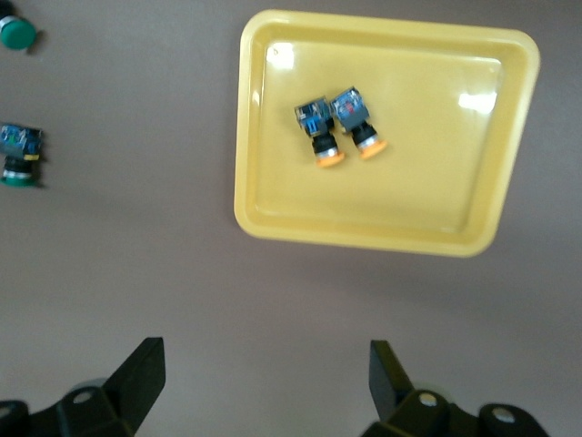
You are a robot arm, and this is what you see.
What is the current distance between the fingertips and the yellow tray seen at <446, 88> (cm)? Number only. 39.3
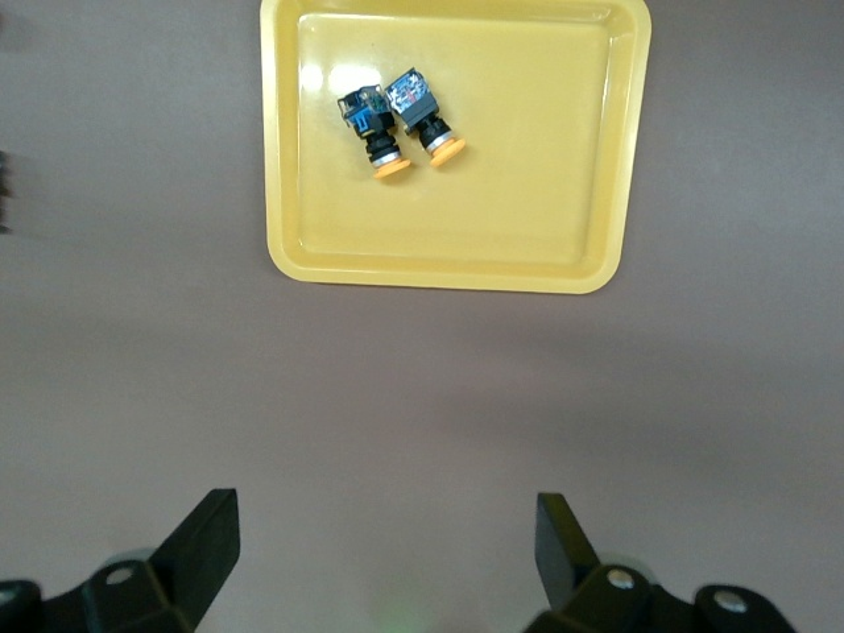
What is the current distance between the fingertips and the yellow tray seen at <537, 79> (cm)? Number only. 42.9
